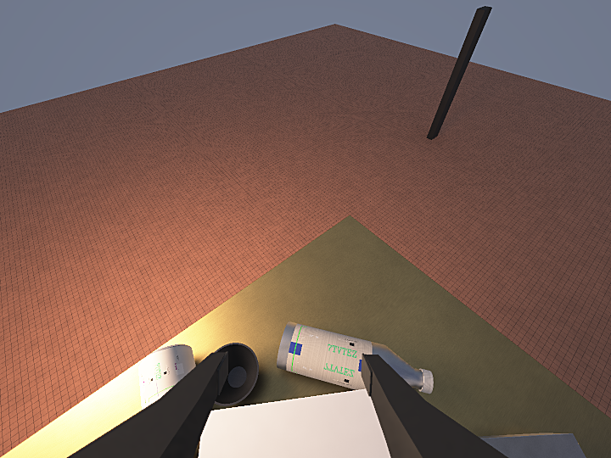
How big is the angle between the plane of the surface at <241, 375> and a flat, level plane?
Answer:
2°
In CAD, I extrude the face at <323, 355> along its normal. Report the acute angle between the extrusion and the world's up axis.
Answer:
15°
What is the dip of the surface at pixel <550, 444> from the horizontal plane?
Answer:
0°
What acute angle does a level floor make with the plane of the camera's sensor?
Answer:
39°
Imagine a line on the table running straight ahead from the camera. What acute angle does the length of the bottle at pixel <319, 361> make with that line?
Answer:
75°
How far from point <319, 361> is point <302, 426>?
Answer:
10 cm
